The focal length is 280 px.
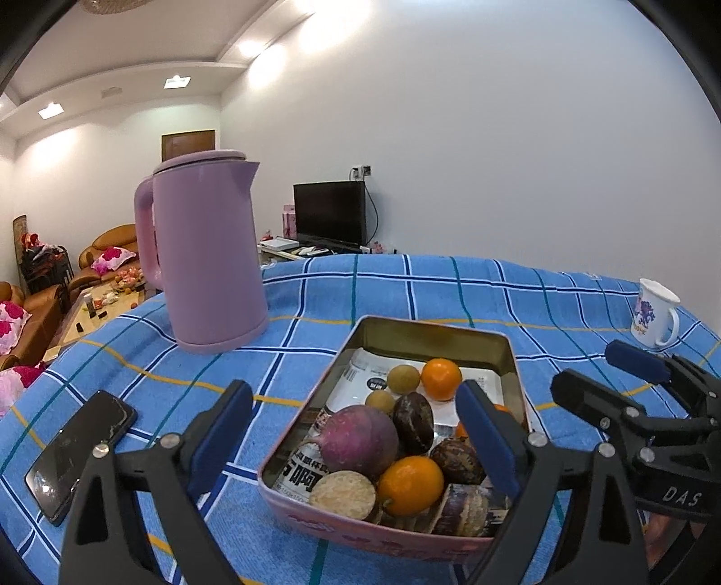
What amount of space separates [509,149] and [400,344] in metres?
1.354

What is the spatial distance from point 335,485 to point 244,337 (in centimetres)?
23.2

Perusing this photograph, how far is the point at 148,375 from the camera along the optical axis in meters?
0.239

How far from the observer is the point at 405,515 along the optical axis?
12.8 centimetres

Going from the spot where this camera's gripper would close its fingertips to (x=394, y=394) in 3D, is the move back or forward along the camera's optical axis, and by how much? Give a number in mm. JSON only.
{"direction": "forward", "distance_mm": 101}

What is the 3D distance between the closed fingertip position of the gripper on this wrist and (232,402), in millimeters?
60

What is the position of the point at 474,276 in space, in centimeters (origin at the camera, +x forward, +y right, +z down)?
(39.5, 18.7, -4.9)

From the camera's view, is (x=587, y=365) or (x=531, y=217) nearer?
(x=587, y=365)

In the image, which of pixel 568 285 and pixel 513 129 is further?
pixel 513 129

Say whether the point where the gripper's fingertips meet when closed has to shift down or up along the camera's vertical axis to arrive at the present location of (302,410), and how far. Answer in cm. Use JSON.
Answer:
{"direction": "down", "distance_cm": 2.9}

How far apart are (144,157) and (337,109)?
3026mm

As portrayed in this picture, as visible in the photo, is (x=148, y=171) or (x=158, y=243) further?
(x=148, y=171)

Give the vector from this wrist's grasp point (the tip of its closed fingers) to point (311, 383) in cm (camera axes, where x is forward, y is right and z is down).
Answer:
(11.8, -3.9, 3.6)

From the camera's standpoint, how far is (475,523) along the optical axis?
0.094 m

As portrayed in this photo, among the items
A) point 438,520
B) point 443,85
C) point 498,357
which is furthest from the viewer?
point 443,85

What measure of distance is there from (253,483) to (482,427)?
0.153 m

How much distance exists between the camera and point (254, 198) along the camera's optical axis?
9.597 feet

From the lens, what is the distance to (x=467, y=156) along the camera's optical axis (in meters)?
1.222

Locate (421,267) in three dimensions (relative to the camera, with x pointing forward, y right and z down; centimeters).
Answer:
(41.0, 10.5, -6.3)

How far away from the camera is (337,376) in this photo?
22.9 cm

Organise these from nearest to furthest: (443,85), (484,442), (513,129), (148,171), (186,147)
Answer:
(484,442) < (513,129) < (443,85) < (148,171) < (186,147)

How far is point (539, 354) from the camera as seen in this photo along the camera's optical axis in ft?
0.885

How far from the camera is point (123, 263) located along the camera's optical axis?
92.72 inches

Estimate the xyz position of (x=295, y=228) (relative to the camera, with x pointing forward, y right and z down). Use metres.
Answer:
(2.333, -0.511, -0.706)

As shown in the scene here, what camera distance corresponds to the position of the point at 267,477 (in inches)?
5.03

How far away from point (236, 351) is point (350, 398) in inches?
6.11

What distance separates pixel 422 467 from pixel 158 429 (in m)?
0.213
